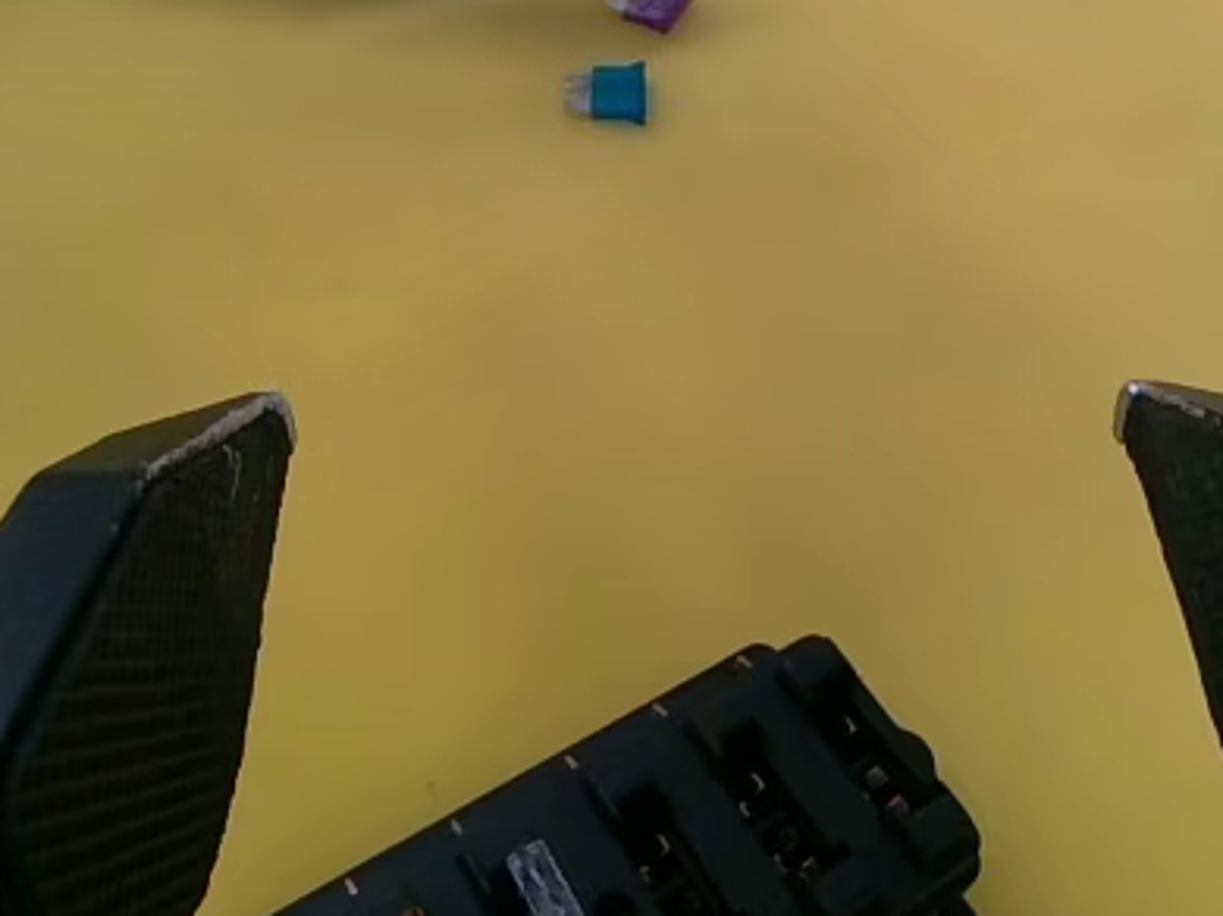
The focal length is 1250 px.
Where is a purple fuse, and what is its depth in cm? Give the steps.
Position in the image: (650, 1)
Endpoints: (609, 1), (687, 9)
Apparent span = √((687 - 609)² + (9 - 1)²) = 78 px
Physical span ≈ 1.9 cm
Depth = focal length · physical span / apparent span = 1250 · 1.9 / 78 = 30.4 cm
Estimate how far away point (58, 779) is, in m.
0.062
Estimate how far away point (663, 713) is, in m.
0.156
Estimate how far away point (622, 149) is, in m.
0.263
